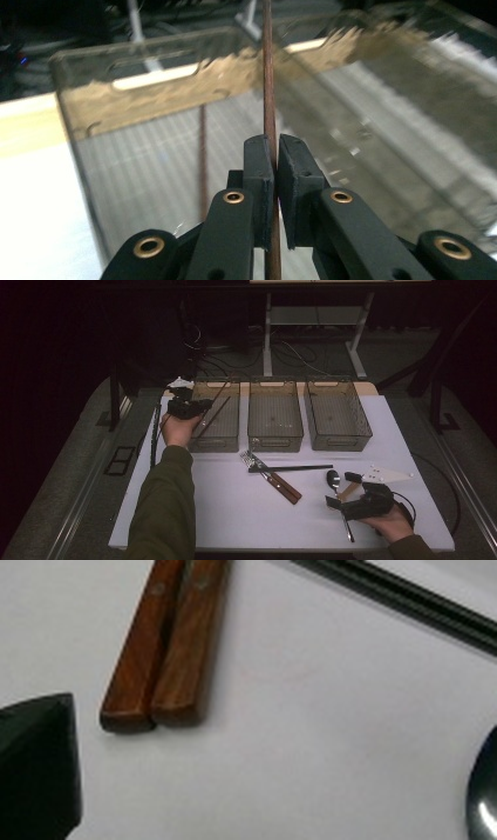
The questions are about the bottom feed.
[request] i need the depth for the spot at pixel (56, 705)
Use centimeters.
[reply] The camera is 8.1 centimeters from the spot at pixel (56, 705).
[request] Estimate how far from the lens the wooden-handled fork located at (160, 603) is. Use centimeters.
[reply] It's about 21.0 centimeters away.
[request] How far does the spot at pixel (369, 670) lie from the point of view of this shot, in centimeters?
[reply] The depth is 18.3 centimeters.
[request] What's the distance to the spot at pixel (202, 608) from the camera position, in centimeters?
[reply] It's roughly 20.3 centimeters from the lens.
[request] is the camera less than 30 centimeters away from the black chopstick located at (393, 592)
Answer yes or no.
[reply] yes
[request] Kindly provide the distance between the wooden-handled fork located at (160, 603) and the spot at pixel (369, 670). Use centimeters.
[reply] Roughly 8.1 centimeters in a straight line.
